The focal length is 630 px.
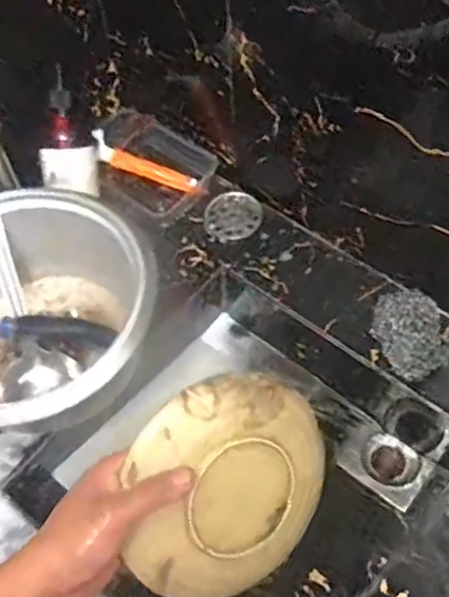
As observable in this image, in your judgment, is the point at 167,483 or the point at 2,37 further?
the point at 2,37

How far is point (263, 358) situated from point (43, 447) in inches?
12.15

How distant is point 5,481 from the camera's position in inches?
24.37

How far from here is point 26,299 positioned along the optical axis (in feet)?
2.36

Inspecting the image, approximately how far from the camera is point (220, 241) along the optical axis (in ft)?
2.52

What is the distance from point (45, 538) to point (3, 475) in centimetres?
22.8

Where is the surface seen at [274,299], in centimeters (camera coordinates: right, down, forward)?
(5.8, 0.1, 72.4)

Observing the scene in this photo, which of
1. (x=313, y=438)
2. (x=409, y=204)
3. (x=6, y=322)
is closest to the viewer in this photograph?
(x=313, y=438)

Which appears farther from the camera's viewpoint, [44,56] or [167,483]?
[44,56]

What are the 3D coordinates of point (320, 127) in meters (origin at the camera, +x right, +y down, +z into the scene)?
(0.109, -0.192, 0.710)

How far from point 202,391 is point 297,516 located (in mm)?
146

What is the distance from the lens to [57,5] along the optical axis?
0.69 m

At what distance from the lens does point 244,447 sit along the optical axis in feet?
1.55

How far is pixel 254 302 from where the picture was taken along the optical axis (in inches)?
32.28

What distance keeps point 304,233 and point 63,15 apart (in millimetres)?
357

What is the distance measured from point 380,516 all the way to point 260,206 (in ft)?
1.29

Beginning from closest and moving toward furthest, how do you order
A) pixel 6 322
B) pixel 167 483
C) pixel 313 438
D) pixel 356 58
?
pixel 167 483 → pixel 313 438 → pixel 6 322 → pixel 356 58

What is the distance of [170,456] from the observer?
0.45 meters

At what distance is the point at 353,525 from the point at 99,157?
0.53 meters

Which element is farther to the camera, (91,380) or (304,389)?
(304,389)

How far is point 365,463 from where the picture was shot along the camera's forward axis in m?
0.73

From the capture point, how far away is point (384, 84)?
816mm

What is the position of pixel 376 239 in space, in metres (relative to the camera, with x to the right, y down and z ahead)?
(0.176, -0.067, 0.721)
